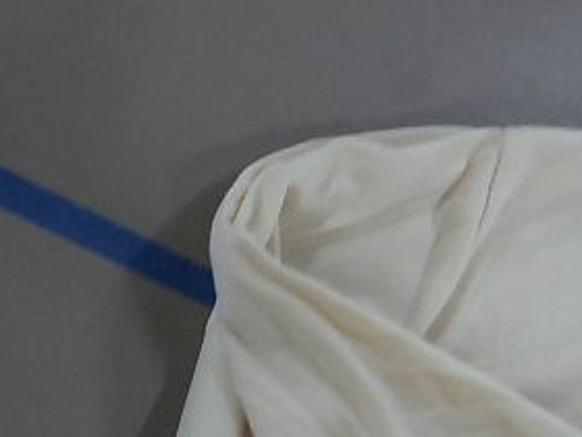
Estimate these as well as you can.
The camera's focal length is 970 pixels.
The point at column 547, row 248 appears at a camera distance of 306 mm.
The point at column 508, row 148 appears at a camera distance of 304 mm.
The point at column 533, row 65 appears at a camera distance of 330 mm.
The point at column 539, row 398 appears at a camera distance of 293 mm.
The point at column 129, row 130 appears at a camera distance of 284 mm.
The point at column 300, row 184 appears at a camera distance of 278 mm.
